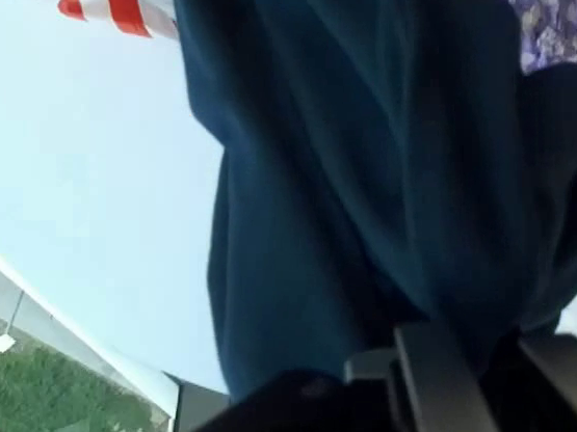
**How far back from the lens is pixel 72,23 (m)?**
The depth is 0.700 m.

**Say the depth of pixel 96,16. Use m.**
Roughly 0.628 m from the viewpoint.

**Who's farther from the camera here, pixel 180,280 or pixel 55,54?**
Pixel 180,280 is further.

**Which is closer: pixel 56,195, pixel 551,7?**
That's pixel 551,7.

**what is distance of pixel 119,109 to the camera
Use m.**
The depth is 0.754 m.

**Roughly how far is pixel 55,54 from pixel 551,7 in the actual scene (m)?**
Straight line: 0.451 m.

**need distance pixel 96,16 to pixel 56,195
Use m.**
That's roughly 0.259 m.

